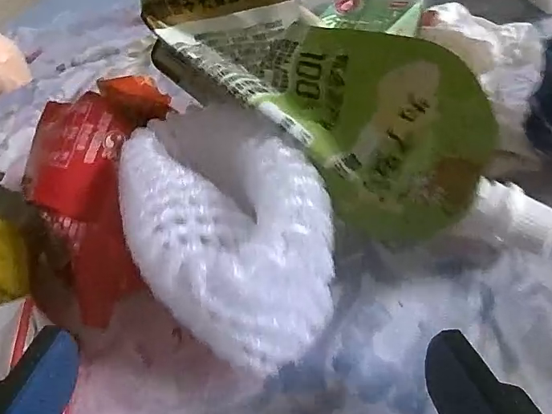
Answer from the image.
Q1. If the left and right halves of the photo were swapped, would the part of the red bag near column 78, row 193 end up in the left half? Format: JSON
A1. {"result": "no"}

Q2. If the green round pouch were slid sideways to the nearer side edge of the photo, which edge would it reach, right or left? Format: JSON
A2. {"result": "right"}

Q3. Is the green round pouch's pixel column index in the image lower than the foam netting's? Format: JSON
A3. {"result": "no"}

Q4. Which way, right or left, should you tell someone standing behind the camera and facing the same way to turn so the red bag near column 78, row 193 is straight ahead? Format: JSON
A4. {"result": "left"}

Q5. If the photo is rotated 90 degrees clockwise, which ends up farther left: the foam netting or the green round pouch? Format: JSON
A5. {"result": "the foam netting"}

Q6. With y measured upward from the image's bottom edge, which of the green round pouch or the foam netting comes first when sorting by y ascending? Format: JSON
A6. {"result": "the foam netting"}

